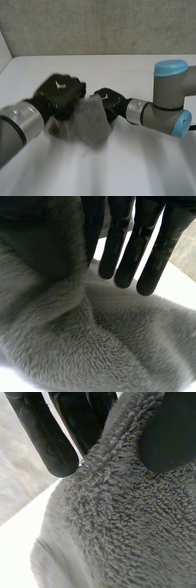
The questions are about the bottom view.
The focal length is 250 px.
Pixel [28, 469] lies at roughly 739 mm from the camera.
Measured in 3D, the distance from pixel [28, 469] to pixel [29, 442] is 78 mm.
Along the camera's viewing axis, pixel [24, 460] is 730 mm out.
The range from the camera to pixel [36, 508] is 694 mm.
Pixel [0, 446] lies at roughly 692 mm from the camera.
The depth of pixel [35, 463] is 748 mm.
Pixel [34, 495] is at a depth of 758 mm.
